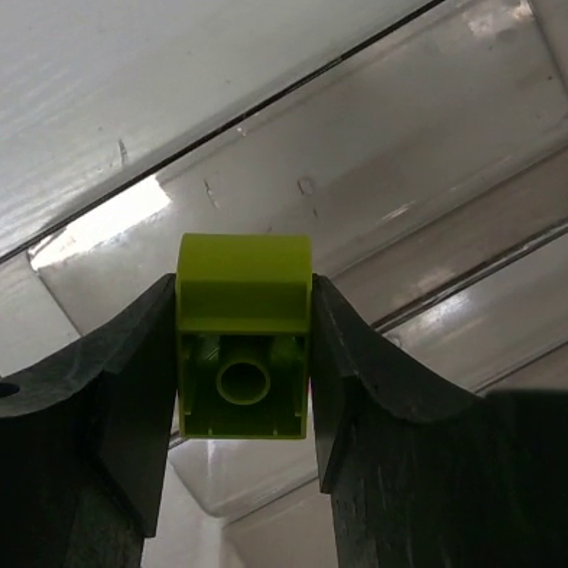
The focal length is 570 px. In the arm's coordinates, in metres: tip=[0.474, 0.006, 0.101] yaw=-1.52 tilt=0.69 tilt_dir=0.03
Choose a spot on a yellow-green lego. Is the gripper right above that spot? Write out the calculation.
Yellow-green lego: at (243, 334)
Spot straight below the gripper: (244, 289)
Offset right in the image ≈ 0.000 m
Offset up in the image ≈ -0.005 m
Image right, in the arm's axes = (cos(yaw), sin(yaw)) = (cos(-1.52), sin(-1.52)) = (0.051, -0.999)
Image up, in the arm's axes = (-sin(yaw), cos(yaw)) = (0.999, 0.051)
Move = offset right × image right + offset up × image up = 0.000 × (0.051, -0.999) + (-0.005) × (0.999, 0.051) = (-0.005, 0.000) m
Target = tip + move = (0.474, 0.006) + (-0.005, 0.000) = (0.469, 0.006) m
Length of the move = √((-0.005)² + 0.000²) = 0.005 m
Lined up (within 0.02 m)? 0.005 < 0.02, so yes
